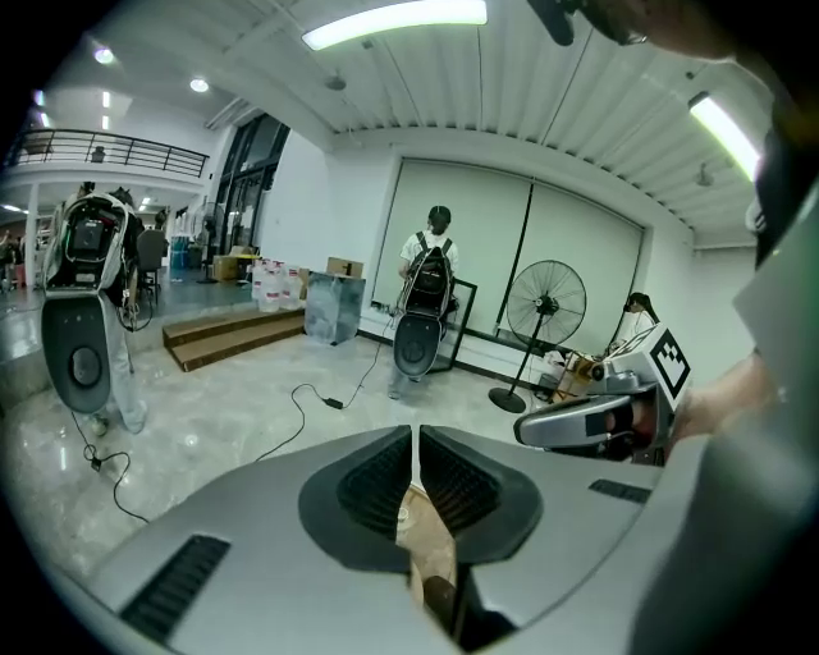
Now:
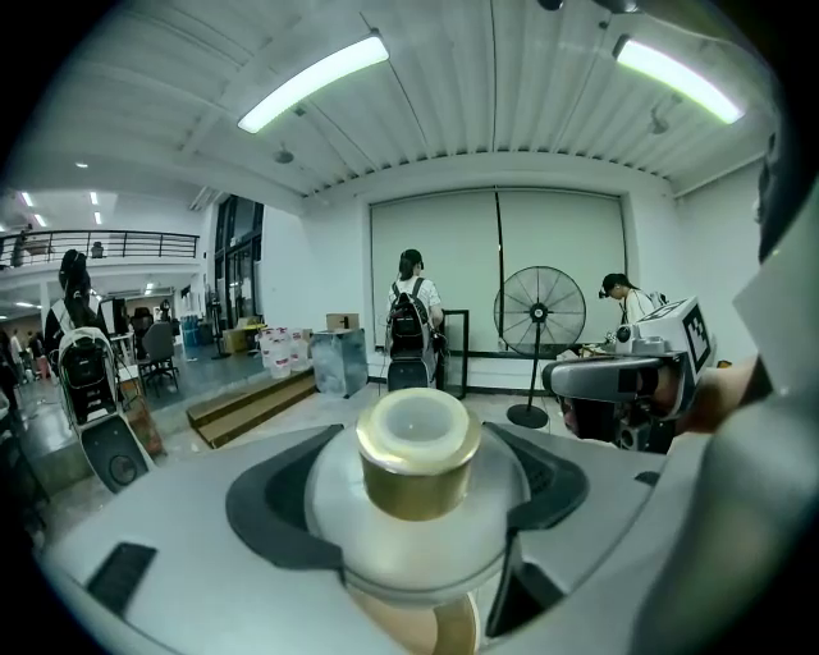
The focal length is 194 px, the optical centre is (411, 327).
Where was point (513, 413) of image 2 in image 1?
[494, 394]
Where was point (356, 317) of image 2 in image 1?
[360, 267]
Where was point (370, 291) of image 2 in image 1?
[380, 244]
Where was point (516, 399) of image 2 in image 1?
[499, 383]
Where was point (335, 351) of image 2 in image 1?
[333, 294]
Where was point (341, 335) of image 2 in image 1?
[342, 279]
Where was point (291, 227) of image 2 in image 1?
[314, 159]
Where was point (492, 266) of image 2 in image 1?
[509, 250]
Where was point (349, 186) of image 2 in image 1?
[388, 134]
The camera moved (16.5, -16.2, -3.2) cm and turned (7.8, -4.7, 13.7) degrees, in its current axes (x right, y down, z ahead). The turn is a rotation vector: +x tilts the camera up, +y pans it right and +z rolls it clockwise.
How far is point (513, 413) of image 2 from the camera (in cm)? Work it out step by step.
Match in image 1: (494, 394)
Lens distortion: too large to triangulate
Depth by eye: about 174.8 cm
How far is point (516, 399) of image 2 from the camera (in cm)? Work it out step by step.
Match in image 1: (499, 383)
Lens distortion: too large to triangulate
Depth by eye: about 204.5 cm
